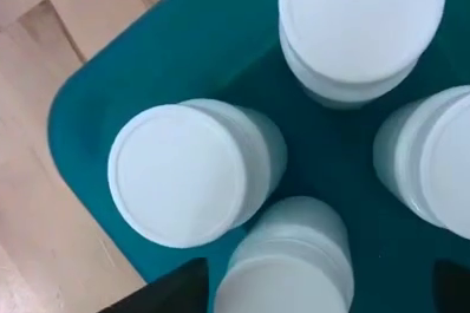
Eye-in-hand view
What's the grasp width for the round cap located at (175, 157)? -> Roughly 35 millimetres.
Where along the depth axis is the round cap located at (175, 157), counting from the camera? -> About 92 millimetres from the camera.
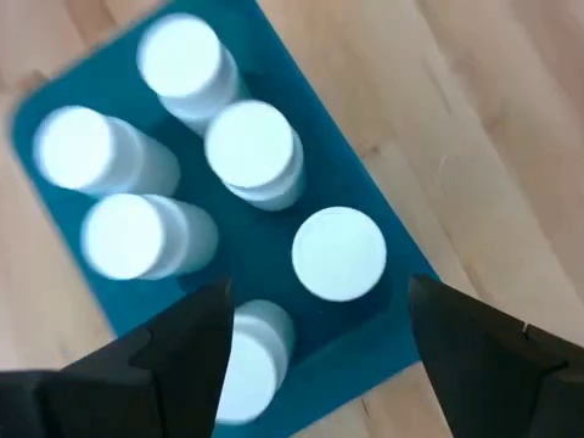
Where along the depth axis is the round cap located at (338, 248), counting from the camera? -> About 144 millimetres from the camera.
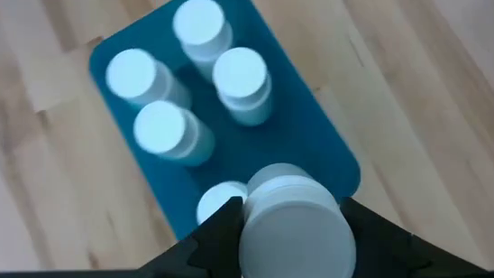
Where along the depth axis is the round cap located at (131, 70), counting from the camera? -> About 199 millimetres from the camera.
